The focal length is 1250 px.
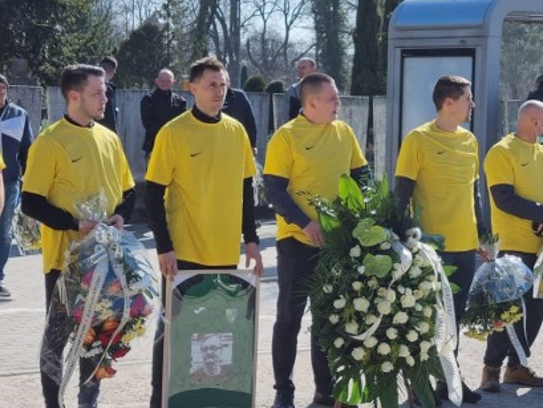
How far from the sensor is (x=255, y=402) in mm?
7349

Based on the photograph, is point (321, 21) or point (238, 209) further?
point (321, 21)

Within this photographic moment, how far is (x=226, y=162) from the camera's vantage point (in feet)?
23.1

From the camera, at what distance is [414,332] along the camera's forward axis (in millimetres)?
6961

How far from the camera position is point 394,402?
7.17m

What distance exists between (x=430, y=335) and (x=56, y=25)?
3233cm

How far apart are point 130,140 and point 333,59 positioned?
38.8 m

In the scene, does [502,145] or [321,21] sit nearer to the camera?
[502,145]

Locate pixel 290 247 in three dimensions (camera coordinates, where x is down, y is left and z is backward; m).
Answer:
(0.26, -0.11, -7.51)

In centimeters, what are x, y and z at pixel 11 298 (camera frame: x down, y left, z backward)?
(87, 239, -1140)

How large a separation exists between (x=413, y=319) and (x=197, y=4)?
51783 mm

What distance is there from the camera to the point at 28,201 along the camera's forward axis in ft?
21.7

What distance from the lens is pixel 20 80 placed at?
34.6 m

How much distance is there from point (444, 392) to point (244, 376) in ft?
4.73

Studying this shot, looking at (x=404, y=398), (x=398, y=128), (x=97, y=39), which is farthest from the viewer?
(x=97, y=39)

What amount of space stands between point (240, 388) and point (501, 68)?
7.51 metres

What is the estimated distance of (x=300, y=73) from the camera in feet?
48.6

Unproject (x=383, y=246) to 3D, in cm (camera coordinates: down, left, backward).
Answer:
(24, -62, -696)

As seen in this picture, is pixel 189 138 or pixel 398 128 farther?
pixel 398 128

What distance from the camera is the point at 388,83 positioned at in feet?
46.2

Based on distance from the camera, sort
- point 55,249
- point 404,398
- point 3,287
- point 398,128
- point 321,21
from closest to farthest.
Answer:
point 55,249
point 404,398
point 3,287
point 398,128
point 321,21

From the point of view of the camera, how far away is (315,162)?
24.4ft

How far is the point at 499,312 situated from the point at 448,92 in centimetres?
142
